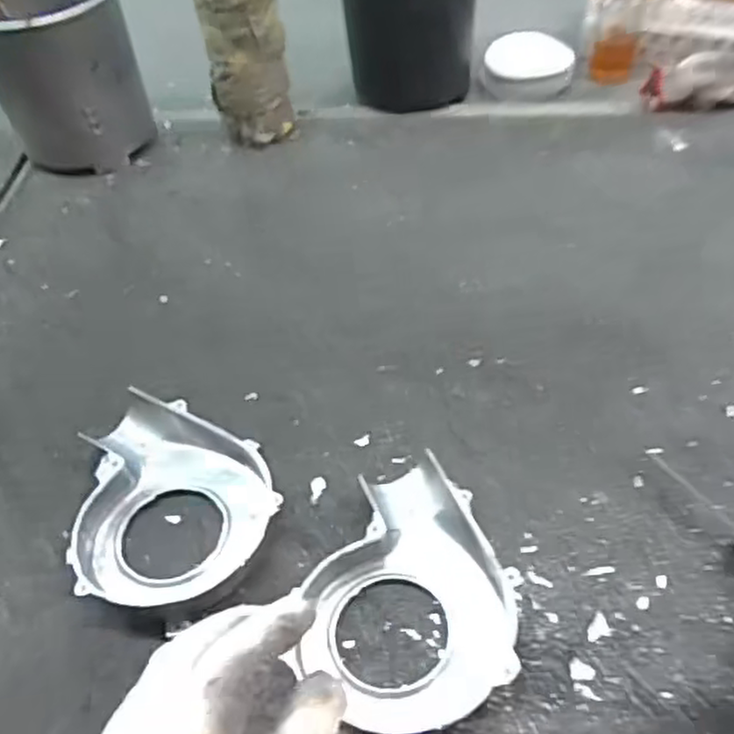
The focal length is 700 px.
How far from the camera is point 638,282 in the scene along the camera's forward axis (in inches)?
27.40

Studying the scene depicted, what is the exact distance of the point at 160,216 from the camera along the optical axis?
0.843m

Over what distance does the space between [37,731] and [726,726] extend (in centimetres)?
44.7

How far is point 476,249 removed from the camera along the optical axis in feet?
2.473

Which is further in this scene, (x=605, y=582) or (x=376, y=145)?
(x=376, y=145)

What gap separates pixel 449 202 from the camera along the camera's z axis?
0.812 meters

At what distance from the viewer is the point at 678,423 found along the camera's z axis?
1.913ft

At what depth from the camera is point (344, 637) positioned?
470 mm

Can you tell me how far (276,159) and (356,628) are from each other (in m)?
0.623

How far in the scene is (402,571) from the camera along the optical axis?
0.501 meters

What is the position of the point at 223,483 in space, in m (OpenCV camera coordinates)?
(-0.114, 0.095, 0.564)

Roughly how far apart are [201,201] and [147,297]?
172 millimetres

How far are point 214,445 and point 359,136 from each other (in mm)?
506

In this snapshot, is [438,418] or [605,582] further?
[438,418]

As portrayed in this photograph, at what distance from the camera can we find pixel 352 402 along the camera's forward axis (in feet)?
2.053

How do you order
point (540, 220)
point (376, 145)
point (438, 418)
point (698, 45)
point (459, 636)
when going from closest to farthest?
point (459, 636)
point (438, 418)
point (540, 220)
point (376, 145)
point (698, 45)

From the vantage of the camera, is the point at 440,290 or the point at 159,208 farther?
the point at 159,208

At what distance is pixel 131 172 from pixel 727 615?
817mm

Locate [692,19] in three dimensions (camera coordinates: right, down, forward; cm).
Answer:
(44.3, -46.6, 97.7)

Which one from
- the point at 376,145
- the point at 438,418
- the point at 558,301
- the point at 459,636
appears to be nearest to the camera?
the point at 459,636

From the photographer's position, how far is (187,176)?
2.942ft

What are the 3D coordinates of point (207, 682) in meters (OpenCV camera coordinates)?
(-0.065, 0.130, 0.280)

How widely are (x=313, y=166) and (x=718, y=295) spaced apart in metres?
0.487
